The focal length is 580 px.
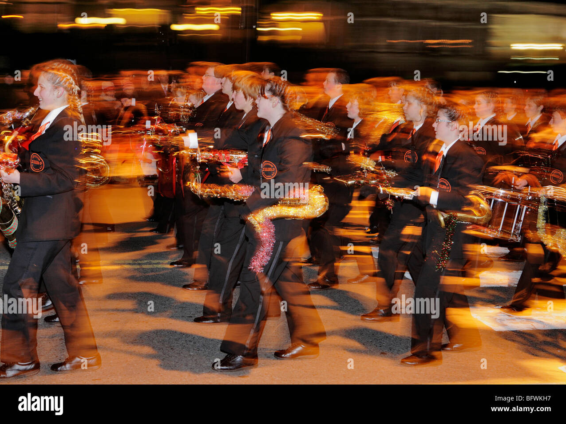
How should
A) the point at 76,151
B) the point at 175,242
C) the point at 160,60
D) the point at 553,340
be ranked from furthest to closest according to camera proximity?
1. the point at 160,60
2. the point at 175,242
3. the point at 553,340
4. the point at 76,151

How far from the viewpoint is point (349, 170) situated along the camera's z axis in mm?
6045

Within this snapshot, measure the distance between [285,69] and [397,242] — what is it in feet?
12.4

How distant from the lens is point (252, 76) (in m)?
4.47

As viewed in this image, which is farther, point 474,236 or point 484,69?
point 484,69

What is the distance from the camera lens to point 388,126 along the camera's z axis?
19.4 feet

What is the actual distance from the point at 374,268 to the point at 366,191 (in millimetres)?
1379

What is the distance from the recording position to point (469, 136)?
18.3 ft

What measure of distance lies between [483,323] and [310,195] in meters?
2.27

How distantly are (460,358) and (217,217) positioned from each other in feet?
8.02

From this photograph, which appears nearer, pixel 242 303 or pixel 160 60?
pixel 242 303

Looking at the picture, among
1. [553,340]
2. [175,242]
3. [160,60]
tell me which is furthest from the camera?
[160,60]

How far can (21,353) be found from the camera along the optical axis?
3661 millimetres

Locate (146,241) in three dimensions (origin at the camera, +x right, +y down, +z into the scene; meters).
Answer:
(-1.87, 0.40, 7.96)

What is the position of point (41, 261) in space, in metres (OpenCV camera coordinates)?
(-1.50, 0.30, 3.61)

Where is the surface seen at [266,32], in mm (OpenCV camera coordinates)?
(-220, -2412, 7813)

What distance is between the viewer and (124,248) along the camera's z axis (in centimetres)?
756

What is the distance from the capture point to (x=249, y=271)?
3.89 m

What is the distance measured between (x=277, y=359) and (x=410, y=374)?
0.94 metres

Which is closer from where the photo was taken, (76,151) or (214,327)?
(76,151)

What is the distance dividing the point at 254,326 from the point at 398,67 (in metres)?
4.96

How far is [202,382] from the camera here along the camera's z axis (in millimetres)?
3771

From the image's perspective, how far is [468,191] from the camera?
3.90 m
